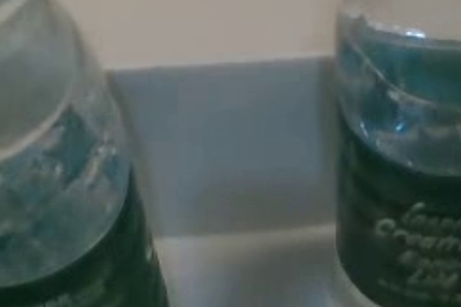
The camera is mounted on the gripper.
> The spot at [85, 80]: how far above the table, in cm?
13 cm.
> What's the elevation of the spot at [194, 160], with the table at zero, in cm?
4 cm.
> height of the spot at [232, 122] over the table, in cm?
6 cm.
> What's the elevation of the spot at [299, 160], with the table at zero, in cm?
4 cm.
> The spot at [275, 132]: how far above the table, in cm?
5 cm.
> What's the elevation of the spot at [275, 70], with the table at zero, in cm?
7 cm.
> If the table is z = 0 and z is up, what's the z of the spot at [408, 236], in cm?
7 cm.
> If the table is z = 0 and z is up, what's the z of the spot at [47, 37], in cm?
14 cm.
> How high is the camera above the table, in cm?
30 cm.
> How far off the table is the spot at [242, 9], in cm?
0 cm.
